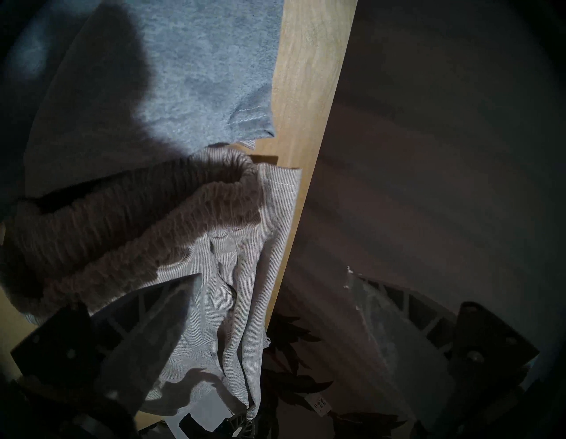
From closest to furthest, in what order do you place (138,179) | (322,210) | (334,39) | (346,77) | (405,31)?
(138,179), (334,39), (405,31), (346,77), (322,210)

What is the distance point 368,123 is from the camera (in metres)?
0.687

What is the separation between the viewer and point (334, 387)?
3.346 ft

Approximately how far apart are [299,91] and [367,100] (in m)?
0.625

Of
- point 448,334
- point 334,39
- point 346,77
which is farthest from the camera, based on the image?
point 346,77

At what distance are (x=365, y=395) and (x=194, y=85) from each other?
148.2 centimetres

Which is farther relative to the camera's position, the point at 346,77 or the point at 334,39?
the point at 346,77

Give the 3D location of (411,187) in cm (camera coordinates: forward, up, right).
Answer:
(63.9, 9.7, 41.3)

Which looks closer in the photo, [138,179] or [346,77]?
[138,179]

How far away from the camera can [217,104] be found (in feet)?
0.367

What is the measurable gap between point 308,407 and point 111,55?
130.0 cm

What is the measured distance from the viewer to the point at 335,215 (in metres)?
0.887

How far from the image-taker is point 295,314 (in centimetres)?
129.7

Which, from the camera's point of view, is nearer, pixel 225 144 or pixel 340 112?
pixel 225 144

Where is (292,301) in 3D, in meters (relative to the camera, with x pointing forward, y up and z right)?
(1.282, -0.502, 0.083)

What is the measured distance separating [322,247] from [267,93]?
2.928 ft

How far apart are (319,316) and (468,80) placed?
1.160 m

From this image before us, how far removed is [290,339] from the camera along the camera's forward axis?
43.32 inches

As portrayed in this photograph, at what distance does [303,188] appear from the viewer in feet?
0.870

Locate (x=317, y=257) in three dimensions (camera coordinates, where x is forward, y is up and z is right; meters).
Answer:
(1.028, -0.187, 0.184)

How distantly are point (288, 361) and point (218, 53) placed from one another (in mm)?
1232

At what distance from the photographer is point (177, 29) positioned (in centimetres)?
7.3

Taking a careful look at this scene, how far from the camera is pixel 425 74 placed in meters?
0.509
